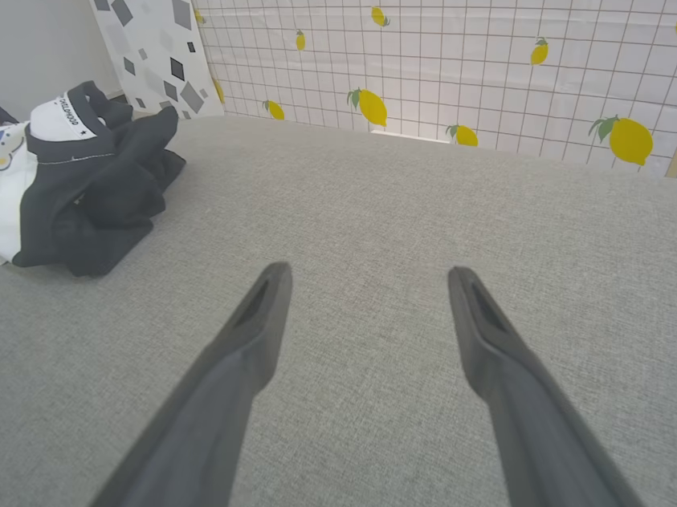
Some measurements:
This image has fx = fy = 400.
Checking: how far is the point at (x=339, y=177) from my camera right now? Around 15.0 inches.
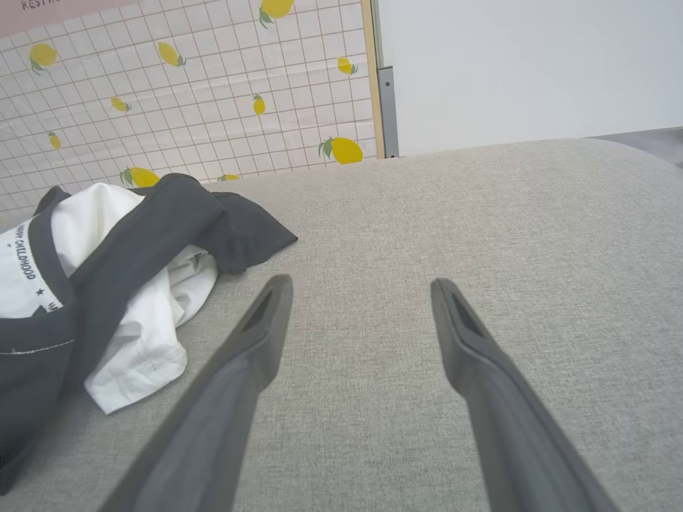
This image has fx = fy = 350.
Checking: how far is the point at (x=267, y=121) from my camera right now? Around 35.9 inches.
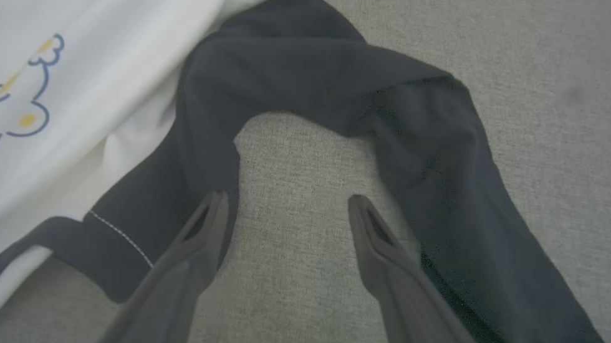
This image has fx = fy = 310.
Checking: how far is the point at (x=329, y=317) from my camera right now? Around 5.6 inches.
